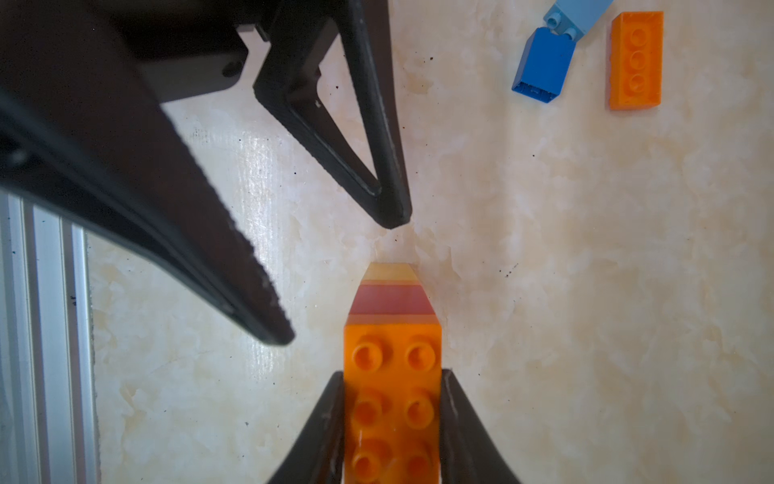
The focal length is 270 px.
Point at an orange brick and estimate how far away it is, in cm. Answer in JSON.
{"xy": [638, 27], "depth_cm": 20.4}
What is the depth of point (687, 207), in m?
0.223
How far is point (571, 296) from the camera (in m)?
0.226
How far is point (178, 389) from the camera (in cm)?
22.5
